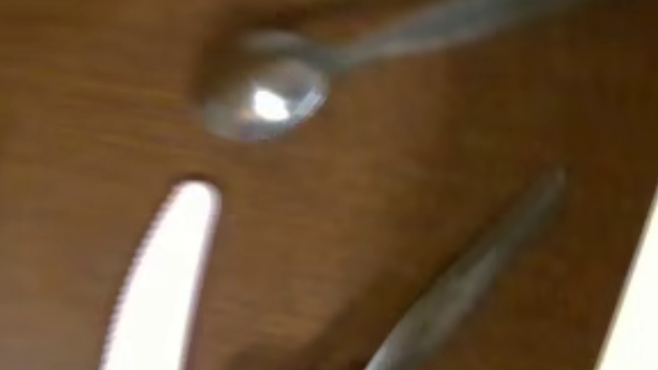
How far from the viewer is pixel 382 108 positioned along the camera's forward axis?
0.210 meters

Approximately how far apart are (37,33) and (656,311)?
0.189 m

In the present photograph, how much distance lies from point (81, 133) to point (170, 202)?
0.034 metres

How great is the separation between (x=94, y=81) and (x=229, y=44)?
0.042 m

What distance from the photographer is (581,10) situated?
0.208m

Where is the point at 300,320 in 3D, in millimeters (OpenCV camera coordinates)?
(-9, 39, 213)

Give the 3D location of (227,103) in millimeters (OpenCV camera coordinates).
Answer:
(-29, -23, 210)

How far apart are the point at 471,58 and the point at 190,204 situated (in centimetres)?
8.7

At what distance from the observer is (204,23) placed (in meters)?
0.210

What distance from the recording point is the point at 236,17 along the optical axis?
21.0 cm

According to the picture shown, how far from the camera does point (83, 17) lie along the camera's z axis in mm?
211

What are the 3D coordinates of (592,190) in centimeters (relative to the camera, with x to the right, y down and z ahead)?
(6.8, 0.2, 21.0)

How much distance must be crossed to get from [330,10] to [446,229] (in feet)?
0.225

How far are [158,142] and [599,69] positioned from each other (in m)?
0.121

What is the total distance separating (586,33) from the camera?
20.8cm

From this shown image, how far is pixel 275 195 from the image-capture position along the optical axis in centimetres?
21.2

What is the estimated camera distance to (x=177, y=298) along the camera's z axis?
0.212 metres

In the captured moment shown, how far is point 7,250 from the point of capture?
0.702ft
